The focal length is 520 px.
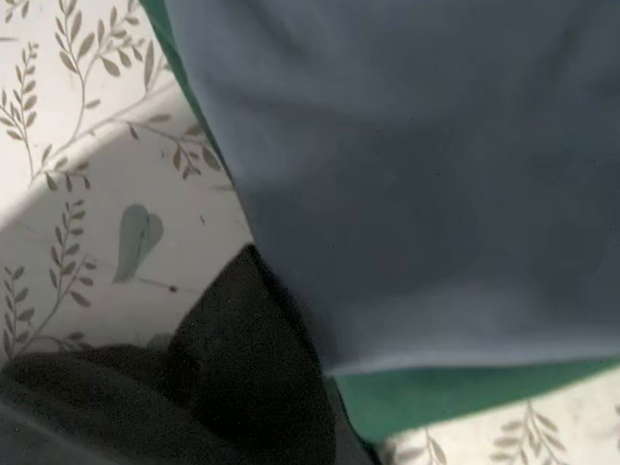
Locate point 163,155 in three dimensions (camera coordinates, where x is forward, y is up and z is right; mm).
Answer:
(185, 25, -53)

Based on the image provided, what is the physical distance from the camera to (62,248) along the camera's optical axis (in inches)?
7.99

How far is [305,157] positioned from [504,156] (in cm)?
4.6

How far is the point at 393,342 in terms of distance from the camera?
0.13 metres

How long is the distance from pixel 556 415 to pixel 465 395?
0.103 ft

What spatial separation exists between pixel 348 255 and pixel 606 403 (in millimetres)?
81

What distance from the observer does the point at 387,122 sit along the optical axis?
12.5 centimetres

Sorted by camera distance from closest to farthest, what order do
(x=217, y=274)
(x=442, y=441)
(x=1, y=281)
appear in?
(x=442, y=441)
(x=217, y=274)
(x=1, y=281)

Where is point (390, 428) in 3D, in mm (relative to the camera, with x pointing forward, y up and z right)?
(148, -53, 23)

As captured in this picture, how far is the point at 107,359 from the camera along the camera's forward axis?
199 millimetres

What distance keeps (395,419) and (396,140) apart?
0.07m

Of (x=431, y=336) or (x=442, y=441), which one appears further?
(x=442, y=441)

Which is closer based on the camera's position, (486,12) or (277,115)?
(486,12)

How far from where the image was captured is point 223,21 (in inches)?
5.13

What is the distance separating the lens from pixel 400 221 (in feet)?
0.42

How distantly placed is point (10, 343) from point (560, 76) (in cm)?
22.2

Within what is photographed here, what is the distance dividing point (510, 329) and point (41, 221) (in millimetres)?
178

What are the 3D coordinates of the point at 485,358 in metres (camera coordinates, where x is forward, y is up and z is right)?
(0.125, -0.029, 0.041)

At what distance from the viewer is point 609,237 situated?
0.354 ft

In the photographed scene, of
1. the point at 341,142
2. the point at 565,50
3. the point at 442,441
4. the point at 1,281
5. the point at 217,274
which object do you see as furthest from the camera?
the point at 1,281

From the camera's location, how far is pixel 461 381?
0.14 meters

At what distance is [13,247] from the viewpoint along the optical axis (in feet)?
0.69

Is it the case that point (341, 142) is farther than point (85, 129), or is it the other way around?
point (85, 129)
